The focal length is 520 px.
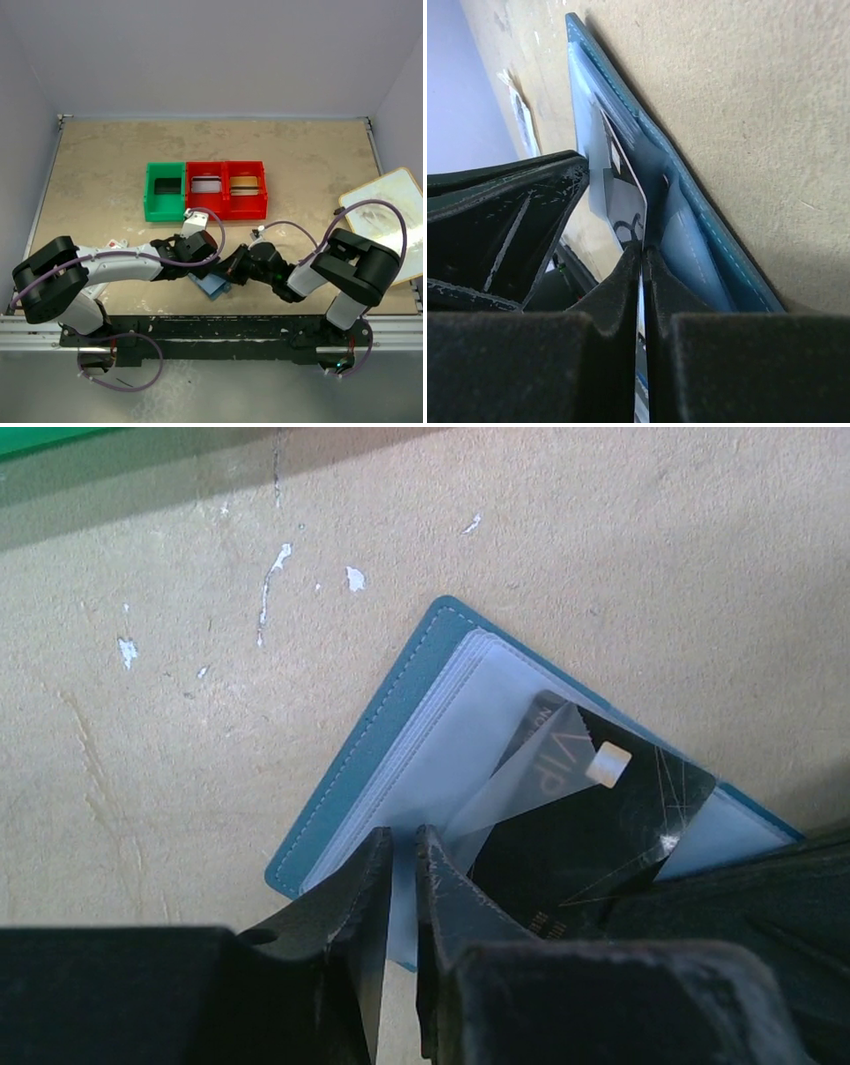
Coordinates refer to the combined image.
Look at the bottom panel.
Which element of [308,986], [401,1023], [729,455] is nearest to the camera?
[308,986]

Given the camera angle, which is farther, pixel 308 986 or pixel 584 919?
pixel 584 919

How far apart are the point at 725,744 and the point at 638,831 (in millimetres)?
40

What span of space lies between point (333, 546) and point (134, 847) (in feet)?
0.368

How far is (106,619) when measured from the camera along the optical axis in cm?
15.1

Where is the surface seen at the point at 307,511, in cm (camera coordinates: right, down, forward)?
(-3.5, -6.8, 14.6)

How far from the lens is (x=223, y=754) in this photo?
15.7 centimetres

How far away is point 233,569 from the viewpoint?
0.148m

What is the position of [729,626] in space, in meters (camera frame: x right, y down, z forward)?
(0.087, -0.036, 0.150)

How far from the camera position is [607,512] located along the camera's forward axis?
14.5cm

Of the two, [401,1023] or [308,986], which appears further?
[401,1023]

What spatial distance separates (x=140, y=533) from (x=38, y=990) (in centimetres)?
15.2

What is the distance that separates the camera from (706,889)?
0.136m

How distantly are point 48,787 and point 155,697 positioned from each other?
4.6 cm

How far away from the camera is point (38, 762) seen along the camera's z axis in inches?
6.22

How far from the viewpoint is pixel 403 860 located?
0.526ft

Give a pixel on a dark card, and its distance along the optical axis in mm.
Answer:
[598, 826], 149 mm

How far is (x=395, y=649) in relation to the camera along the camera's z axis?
0.499 feet
